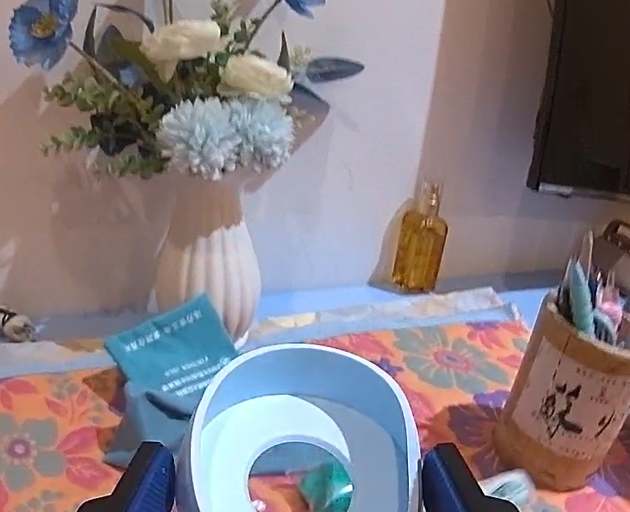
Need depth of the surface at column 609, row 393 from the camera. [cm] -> Approx. 28.3 cm
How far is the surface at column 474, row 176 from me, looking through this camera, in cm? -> Approx. 62.7 cm
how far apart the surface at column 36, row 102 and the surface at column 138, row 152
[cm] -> Approx. 13.0 cm
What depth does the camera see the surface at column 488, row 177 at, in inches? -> Approx. 25.1 in
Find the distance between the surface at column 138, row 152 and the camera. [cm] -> Approx. 37.4 cm
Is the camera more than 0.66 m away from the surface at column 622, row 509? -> No
